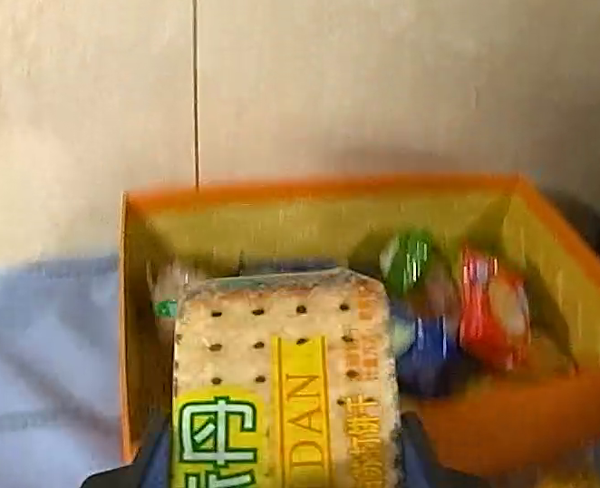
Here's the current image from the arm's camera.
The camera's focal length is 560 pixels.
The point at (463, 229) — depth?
Around 48.0 centimetres.

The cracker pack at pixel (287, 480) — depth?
Around 9.5 centimetres.

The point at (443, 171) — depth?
Around 48.6 centimetres.

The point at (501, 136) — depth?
Around 47.1 centimetres.

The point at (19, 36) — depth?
Around 35.3 centimetres.

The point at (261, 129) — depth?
Around 43.6 centimetres.

